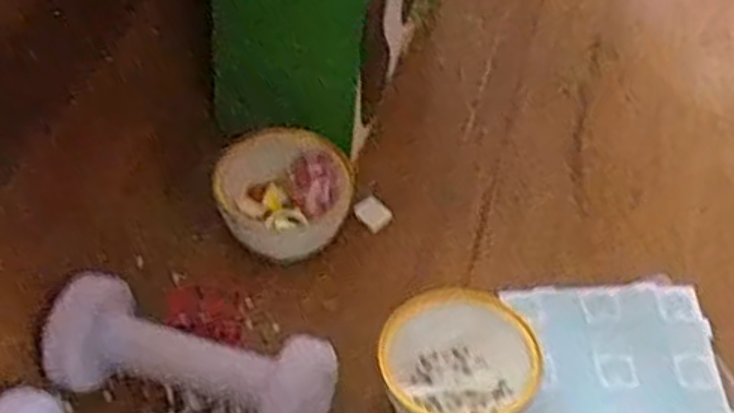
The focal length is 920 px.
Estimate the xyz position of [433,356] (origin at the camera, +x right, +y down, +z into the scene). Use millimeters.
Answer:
(45, 101, 619)

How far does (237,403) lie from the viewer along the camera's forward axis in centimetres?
58.1

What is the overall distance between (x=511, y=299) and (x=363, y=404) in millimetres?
131

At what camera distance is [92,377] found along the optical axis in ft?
1.871

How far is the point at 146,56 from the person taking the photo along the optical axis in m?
0.619

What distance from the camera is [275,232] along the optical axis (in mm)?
669

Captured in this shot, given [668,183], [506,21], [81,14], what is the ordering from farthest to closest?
[506,21]
[668,183]
[81,14]

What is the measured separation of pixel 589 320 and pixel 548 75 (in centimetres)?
29.7

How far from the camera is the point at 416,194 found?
742mm

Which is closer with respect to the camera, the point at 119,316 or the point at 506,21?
the point at 119,316

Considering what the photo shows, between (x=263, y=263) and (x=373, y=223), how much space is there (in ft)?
0.312

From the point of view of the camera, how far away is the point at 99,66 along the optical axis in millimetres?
608

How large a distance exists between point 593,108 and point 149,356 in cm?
46.4

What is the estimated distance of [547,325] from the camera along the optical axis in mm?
638

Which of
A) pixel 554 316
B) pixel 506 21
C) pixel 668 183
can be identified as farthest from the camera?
pixel 506 21

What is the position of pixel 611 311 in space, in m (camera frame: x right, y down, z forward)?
(0.173, 0.074, 0.651)

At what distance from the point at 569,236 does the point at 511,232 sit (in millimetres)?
45

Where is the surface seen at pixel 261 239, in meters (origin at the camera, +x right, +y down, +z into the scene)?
(-0.076, 0.024, 0.663)

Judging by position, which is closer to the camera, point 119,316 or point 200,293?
point 119,316

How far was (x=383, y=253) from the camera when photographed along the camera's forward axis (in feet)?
2.284

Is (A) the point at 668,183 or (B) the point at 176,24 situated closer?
(B) the point at 176,24

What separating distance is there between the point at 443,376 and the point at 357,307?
8.6 centimetres

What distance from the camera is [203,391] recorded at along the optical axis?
58.7 cm
